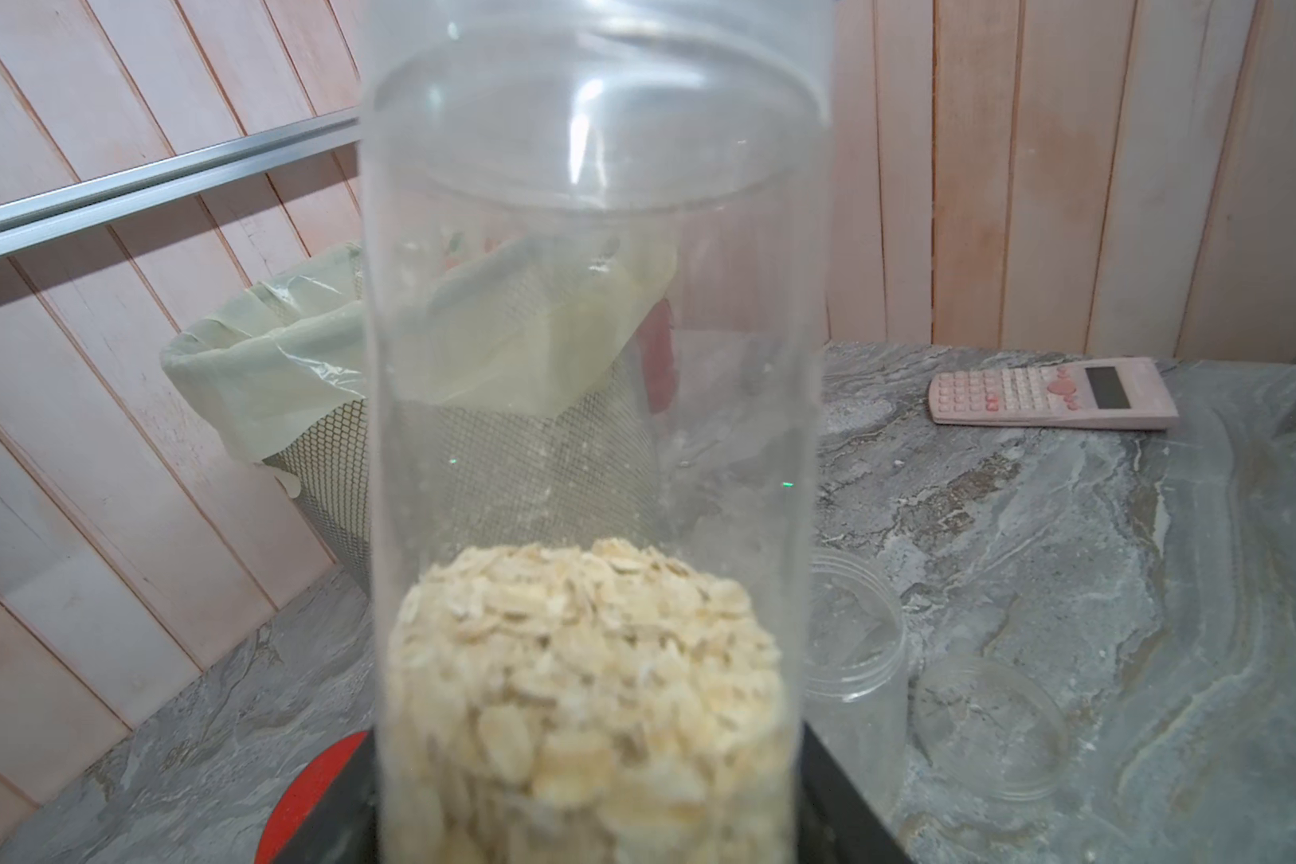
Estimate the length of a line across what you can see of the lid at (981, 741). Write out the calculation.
Real size ≈ 7.0 cm
Opposite edges: (961, 782), (1017, 671)
Apparent size = √((1017 − 961)² + (782 − 671)²) = 124 px
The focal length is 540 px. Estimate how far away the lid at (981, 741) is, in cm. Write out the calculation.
Distance from the camera = focal length × real size ÷ apparent size = 540 × 7.0 ÷ 124 = 30.5 cm
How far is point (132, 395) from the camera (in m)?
0.48
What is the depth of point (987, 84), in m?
0.51
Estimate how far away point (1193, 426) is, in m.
0.40
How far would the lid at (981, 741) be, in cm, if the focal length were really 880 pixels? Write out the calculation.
Distance from the camera = focal length × real size ÷ apparent size = 880 × 7.0 ÷ 124 = 49.7 cm
